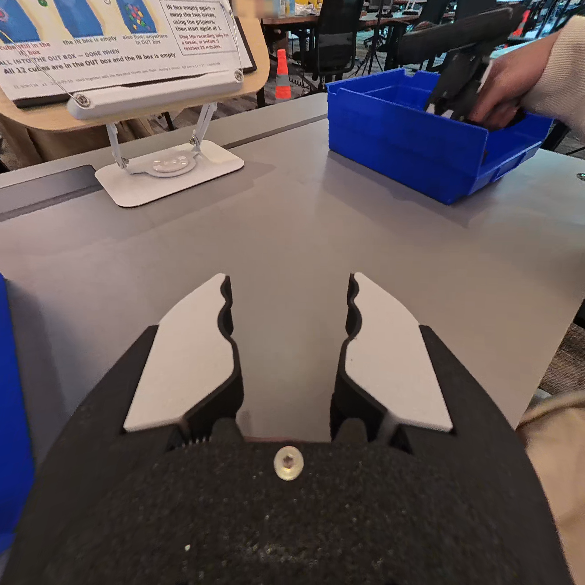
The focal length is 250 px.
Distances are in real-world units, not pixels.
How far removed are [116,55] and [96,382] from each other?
1.126 feet

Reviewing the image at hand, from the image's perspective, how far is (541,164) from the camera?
444 millimetres

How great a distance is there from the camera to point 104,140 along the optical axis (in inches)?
54.06

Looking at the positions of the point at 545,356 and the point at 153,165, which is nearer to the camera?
the point at 545,356

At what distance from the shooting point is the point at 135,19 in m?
0.28

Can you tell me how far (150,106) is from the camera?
29.4 centimetres

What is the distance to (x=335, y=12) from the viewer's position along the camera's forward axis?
2136 mm

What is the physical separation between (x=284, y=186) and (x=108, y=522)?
0.42 metres

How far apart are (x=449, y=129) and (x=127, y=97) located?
379mm

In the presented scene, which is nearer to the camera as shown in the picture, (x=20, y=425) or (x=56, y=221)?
(x=20, y=425)

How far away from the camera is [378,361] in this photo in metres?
0.07

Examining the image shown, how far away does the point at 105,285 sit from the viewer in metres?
0.27

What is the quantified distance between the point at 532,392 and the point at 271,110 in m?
0.78

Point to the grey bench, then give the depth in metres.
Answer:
[285, 228], 0.334 metres

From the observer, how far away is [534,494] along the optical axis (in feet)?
0.16

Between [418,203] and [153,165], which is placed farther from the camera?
[153,165]

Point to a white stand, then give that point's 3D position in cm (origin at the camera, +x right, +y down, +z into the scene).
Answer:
[171,171], at (-20.9, -20.9, 42.2)

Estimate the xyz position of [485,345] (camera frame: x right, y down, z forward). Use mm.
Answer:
(174, 48, 222)

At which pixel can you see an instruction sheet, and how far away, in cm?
(120,38), 27.0 cm

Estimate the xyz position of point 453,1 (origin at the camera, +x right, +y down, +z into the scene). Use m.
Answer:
(2.010, -3.633, 3.063)
